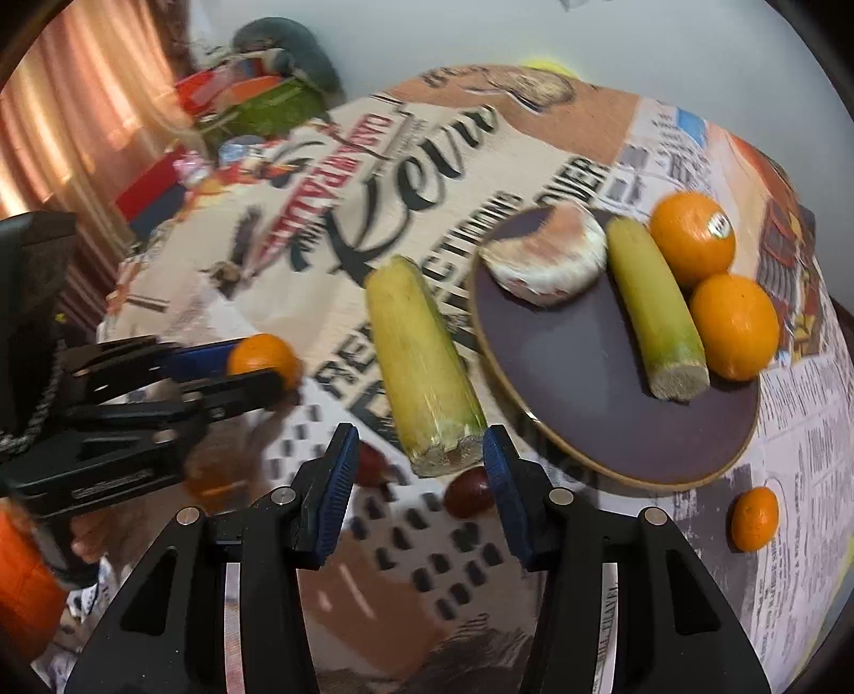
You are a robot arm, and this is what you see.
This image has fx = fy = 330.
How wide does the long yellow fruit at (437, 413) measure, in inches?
1.3 inches.
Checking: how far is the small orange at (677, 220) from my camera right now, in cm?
14.2 centimetres.
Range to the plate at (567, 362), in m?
0.152 metres.
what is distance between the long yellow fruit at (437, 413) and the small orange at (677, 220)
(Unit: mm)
184 millimetres.
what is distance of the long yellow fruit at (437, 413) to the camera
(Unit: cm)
12.2 centimetres.
